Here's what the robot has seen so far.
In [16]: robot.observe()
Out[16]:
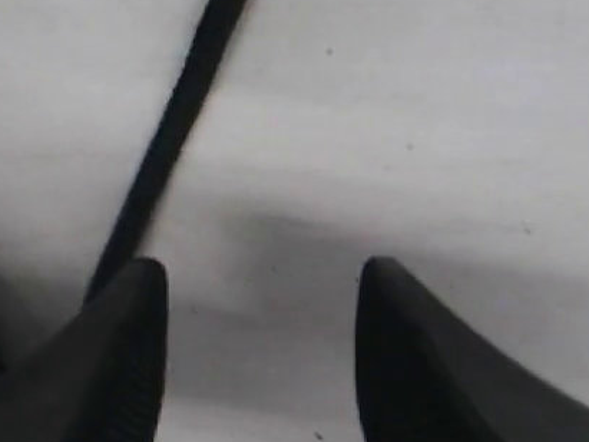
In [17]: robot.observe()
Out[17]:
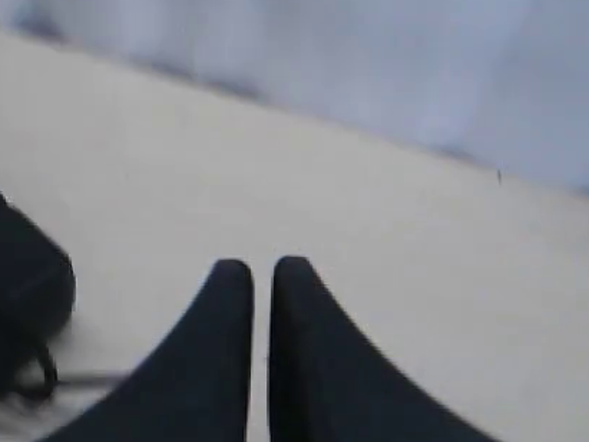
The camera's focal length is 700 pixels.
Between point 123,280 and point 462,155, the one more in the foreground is point 123,280.
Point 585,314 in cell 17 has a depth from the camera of 0.596 m.
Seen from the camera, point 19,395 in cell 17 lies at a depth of 0.431 m.
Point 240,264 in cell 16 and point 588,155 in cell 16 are 0.077 m apart.
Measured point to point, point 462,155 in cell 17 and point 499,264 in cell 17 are 0.132 m apart.
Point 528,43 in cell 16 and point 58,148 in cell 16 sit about 0.101 m from each other.
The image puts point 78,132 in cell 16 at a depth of 0.149 m.
